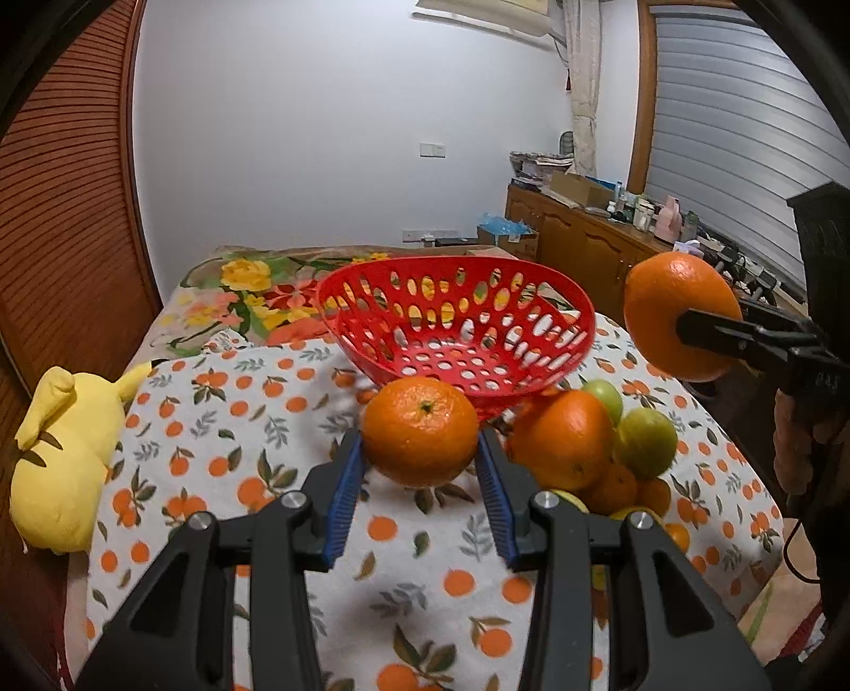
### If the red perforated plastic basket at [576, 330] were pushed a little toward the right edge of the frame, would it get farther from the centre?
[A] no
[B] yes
[B] yes

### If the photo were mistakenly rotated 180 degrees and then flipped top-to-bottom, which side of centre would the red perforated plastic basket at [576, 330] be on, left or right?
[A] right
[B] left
[B] left

